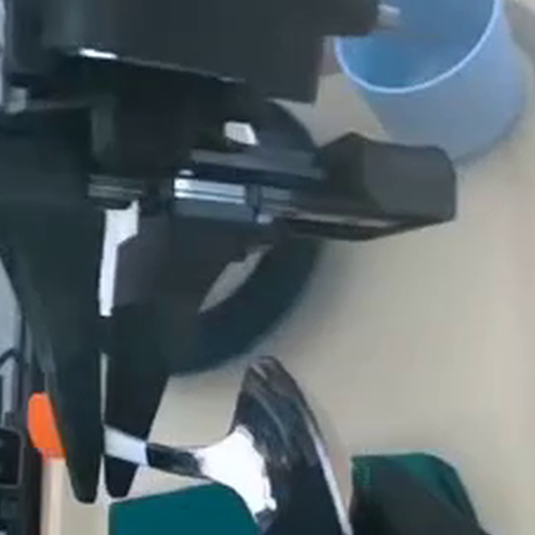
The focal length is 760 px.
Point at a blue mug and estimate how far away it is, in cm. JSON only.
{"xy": [432, 86], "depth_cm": 37.4}
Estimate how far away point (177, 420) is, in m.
0.504
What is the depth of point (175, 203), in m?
0.183
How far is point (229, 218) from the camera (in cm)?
18.8
